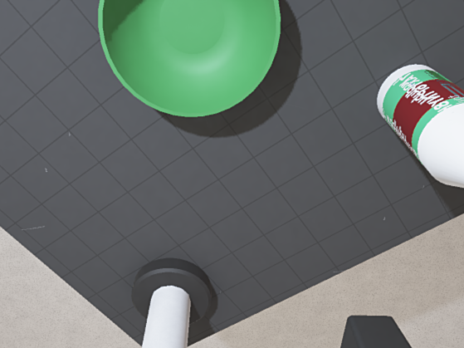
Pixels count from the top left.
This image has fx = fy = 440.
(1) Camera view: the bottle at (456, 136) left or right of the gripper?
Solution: right
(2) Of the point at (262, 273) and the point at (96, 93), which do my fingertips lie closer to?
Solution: the point at (96, 93)
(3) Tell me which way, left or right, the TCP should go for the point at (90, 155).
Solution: left
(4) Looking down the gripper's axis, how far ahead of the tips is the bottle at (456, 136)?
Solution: ~19.3cm
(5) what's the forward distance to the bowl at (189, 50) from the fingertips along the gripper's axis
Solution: ~31.1cm
